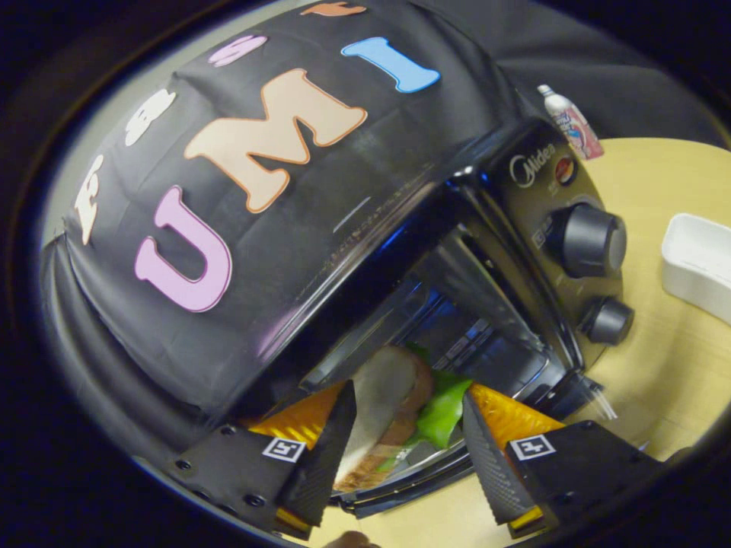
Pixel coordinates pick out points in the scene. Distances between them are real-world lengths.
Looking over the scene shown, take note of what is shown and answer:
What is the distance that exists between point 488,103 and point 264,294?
0.87 metres

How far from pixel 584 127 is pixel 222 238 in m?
0.77

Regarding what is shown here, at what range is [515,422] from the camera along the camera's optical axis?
7.2 centimetres

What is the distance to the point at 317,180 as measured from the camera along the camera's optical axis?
0.51 m

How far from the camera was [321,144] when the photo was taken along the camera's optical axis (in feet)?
1.61

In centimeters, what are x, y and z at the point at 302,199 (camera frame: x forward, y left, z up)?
(51.5, 14.3, 18.5)

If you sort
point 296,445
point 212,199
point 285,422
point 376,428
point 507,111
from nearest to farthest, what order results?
point 296,445 → point 285,422 → point 376,428 → point 212,199 → point 507,111

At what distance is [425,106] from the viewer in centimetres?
50.4

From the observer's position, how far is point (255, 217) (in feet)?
1.64

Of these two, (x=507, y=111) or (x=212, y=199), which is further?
(x=507, y=111)

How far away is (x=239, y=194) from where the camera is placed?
1.564ft

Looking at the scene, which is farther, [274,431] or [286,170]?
[286,170]

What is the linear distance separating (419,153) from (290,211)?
34.4 cm

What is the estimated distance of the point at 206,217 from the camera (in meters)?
0.47

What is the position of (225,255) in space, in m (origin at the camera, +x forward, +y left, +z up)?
(0.508, 0.323, 0.051)

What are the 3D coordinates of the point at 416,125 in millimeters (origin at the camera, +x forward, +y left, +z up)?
(519, -106, 433)

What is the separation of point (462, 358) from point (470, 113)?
0.72 m

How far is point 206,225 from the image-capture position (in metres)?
0.48

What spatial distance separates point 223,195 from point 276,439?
0.56 m

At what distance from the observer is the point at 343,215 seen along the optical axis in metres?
0.55

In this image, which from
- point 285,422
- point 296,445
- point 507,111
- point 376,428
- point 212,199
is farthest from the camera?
point 507,111

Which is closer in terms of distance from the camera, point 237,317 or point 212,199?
point 212,199

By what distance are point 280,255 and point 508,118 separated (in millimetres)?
804
